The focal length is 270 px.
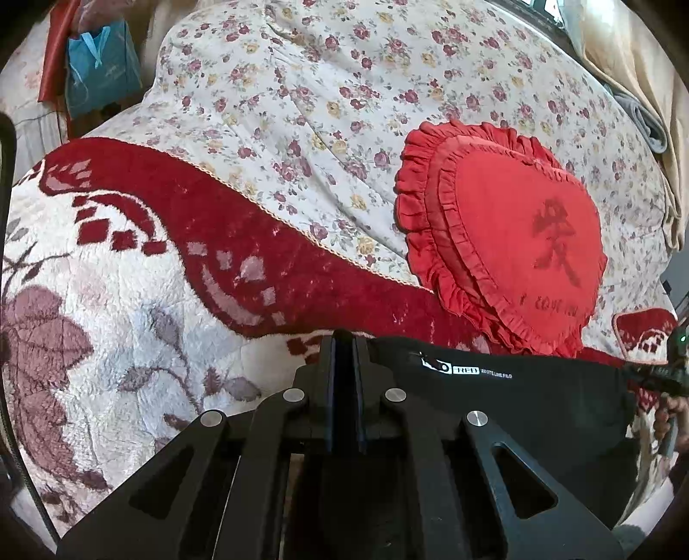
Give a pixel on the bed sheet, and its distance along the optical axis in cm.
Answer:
(301, 107), 34.5 cm

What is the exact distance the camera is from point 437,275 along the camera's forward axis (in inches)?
12.74

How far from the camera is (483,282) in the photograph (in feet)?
0.92

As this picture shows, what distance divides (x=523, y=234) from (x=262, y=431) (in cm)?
34.2

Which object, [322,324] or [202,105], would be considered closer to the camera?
[322,324]

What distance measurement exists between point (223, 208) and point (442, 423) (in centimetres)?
26.4

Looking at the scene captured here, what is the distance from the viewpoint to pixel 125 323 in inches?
5.57

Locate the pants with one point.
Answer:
(516, 400)

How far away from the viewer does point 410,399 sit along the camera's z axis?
0.07m

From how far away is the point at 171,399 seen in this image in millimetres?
157

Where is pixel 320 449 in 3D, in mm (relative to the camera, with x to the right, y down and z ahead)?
(-6, 47, 65)

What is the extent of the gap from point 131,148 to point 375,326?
0.36 m

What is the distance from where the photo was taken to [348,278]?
0.30 m

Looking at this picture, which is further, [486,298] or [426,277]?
[426,277]

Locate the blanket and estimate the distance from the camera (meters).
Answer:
(128, 301), 0.149 meters

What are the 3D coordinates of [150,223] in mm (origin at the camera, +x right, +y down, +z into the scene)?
(-167, -53, 188)

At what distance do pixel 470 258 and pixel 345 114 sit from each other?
281 millimetres

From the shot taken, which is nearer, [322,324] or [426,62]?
[322,324]

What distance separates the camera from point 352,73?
35.3cm

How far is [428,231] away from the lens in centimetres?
33.2
